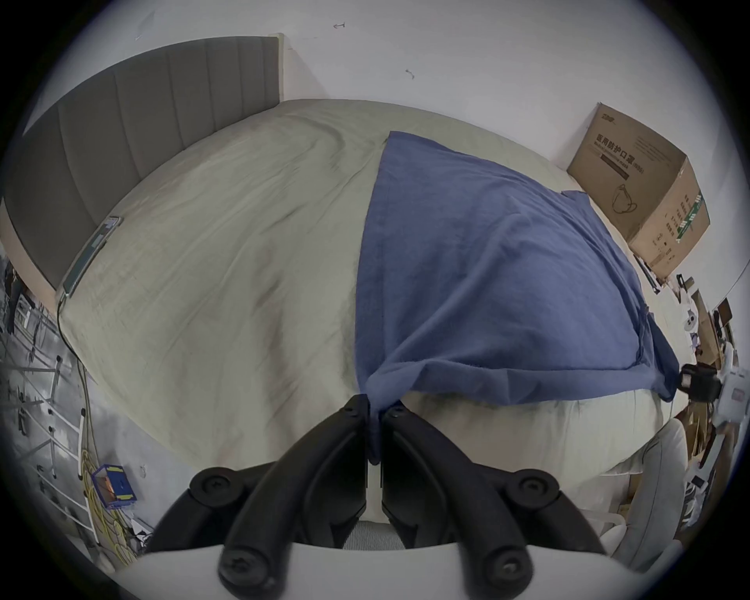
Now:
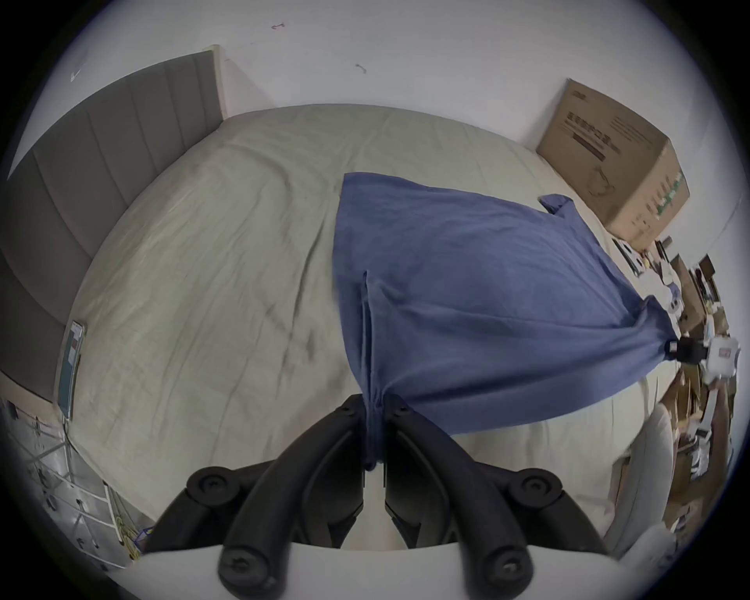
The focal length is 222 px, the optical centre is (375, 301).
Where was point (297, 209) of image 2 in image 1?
[346, 153]
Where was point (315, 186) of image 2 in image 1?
[363, 144]
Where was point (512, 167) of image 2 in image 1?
[540, 172]
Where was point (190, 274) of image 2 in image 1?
[242, 180]
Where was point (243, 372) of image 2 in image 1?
[271, 238]
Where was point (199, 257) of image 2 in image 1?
[253, 171]
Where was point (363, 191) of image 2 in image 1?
[404, 151]
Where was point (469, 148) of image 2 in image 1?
[501, 150]
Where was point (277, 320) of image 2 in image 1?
[316, 208]
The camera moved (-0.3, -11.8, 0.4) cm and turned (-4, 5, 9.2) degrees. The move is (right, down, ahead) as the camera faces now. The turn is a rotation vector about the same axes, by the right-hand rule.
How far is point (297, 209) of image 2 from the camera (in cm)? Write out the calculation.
Match in image 1: (346, 153)
Lens distortion: too large to triangulate
Depth ≈ 27.9 cm
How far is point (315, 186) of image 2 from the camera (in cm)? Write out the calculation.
Match in image 1: (363, 144)
Lens distortion: too large to triangulate
Depth ≈ 31.0 cm
